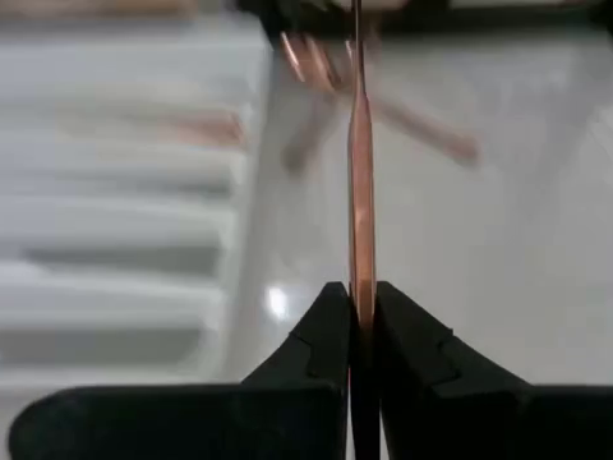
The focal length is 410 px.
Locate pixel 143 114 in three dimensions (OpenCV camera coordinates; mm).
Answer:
(-131, -93, 340)

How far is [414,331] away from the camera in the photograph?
0.077 m

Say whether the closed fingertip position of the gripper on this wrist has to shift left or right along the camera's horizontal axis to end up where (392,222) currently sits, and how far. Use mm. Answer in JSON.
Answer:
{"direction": "right", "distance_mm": 45}

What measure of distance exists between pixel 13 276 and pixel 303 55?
11.91 inches

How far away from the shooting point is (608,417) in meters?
0.035

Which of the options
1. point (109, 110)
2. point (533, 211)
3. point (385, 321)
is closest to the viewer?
point (385, 321)

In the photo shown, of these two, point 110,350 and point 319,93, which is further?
point 319,93

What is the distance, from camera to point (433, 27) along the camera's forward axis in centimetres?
44.3

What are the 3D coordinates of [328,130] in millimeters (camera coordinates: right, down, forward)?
(19, -85, 354)

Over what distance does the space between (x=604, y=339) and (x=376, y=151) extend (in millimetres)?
200

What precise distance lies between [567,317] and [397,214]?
4.78 inches

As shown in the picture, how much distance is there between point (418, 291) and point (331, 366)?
197mm

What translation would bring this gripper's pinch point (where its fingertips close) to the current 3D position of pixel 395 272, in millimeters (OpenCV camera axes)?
(41, 7, 150)

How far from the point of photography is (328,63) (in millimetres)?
402

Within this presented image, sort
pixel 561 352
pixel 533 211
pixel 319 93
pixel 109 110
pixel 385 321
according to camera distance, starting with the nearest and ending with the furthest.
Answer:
pixel 385 321, pixel 561 352, pixel 533 211, pixel 109 110, pixel 319 93

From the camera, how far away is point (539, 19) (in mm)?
440

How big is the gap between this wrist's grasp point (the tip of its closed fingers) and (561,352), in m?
0.170

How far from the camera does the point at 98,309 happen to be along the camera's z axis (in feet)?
0.827

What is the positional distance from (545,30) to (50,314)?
52.2 cm

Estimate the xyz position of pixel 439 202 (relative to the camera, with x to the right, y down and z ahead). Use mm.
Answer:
(96, -20, 294)

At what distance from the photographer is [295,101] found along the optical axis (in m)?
0.384

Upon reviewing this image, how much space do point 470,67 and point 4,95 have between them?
42.1 centimetres

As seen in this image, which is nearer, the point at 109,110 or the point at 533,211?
the point at 533,211

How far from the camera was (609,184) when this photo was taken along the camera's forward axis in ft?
0.960

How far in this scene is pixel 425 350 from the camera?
0.069 meters

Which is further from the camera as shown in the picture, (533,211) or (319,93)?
(319,93)

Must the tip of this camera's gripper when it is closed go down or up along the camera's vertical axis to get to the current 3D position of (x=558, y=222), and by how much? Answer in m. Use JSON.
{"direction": "up", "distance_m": 0.025}
